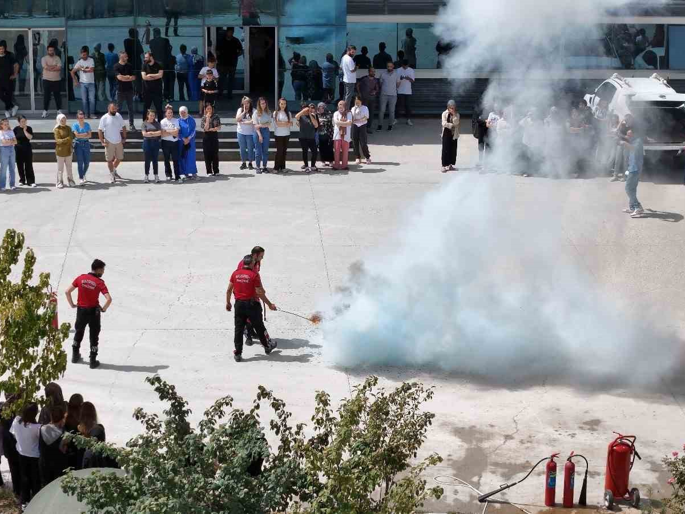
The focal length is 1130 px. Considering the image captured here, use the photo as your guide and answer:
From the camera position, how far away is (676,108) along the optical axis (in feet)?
76.4

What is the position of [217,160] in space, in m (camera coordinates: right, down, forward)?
(-2.52, -1.95, 22.92)

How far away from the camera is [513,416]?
12.8m

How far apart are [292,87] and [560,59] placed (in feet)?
38.9

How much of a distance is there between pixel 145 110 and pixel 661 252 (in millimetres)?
12283

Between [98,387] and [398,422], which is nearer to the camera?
[398,422]

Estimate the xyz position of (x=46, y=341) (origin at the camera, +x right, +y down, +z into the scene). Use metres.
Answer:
(-2.62, 0.75, 10.04)

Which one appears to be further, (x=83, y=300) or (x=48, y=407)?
(x=83, y=300)

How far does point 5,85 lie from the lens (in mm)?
26309

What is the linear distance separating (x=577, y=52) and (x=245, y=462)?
10.5m

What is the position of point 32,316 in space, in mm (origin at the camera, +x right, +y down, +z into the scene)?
(-2658, 512, 9717)

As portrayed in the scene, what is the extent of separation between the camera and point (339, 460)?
810 cm

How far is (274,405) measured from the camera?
8.43 metres

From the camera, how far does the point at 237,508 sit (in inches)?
301

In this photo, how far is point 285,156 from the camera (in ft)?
77.7

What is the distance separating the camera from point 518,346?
14220 mm

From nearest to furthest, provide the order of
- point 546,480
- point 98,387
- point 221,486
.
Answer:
point 221,486 < point 546,480 < point 98,387

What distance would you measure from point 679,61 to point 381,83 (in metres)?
8.28

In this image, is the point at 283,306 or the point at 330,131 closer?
the point at 283,306

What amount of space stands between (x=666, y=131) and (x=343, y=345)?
11798mm

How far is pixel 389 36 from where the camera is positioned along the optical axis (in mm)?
28719

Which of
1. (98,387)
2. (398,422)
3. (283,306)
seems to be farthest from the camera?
(283,306)

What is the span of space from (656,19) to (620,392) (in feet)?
57.2
